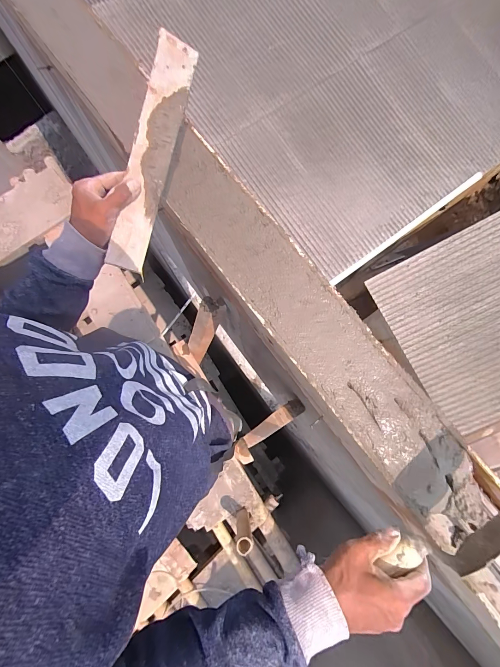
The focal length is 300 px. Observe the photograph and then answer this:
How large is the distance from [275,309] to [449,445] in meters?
0.316

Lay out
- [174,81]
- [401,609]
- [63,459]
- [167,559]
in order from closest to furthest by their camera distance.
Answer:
1. [63,459]
2. [401,609]
3. [174,81]
4. [167,559]

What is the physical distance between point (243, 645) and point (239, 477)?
1.540 meters

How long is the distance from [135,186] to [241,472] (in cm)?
168.1

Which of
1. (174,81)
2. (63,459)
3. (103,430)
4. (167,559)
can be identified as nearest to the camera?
(63,459)

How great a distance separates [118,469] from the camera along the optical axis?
0.743ft

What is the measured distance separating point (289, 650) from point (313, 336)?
34.7 cm

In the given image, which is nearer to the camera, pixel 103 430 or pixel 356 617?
pixel 103 430

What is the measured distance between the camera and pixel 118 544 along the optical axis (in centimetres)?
20.6

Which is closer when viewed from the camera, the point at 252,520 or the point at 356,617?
the point at 356,617

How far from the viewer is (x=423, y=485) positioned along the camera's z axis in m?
0.417

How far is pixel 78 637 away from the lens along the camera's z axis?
16.5 centimetres

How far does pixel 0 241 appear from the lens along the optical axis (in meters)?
1.875

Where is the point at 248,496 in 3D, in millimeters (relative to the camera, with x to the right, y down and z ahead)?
(-9, 915, 1698)

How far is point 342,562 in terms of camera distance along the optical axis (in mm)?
317

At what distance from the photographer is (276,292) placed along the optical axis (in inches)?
18.96

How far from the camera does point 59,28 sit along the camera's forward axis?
0.572 m

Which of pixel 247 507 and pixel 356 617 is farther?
pixel 247 507

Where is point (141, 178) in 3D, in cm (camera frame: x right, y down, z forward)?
(-14.6, -20.8, 40.6)

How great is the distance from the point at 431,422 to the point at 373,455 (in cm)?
9.8

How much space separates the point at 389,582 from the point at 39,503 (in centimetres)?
33.7

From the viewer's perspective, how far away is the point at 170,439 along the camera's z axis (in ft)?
1.068

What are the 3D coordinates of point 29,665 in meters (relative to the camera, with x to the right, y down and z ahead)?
(-0.103, 0.155, 0.141)
